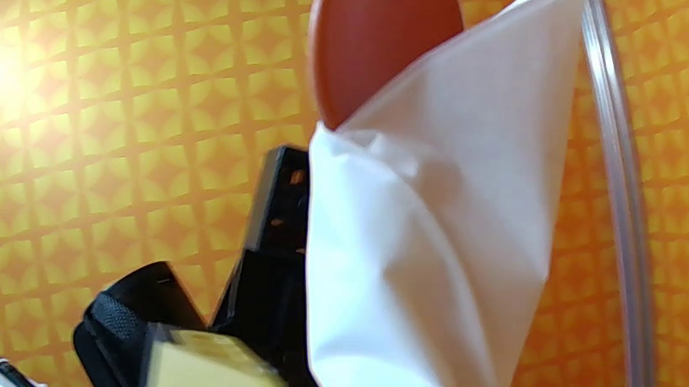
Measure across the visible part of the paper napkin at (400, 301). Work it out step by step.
Real span ≈ 3.7 cm
Endpoints: (307, 298), (537, 306)
Apparent span = √((537 − 307)² + (306 − 298)²) = 230 px
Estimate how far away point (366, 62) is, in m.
0.09
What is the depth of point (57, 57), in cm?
60.5
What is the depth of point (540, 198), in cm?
8.9
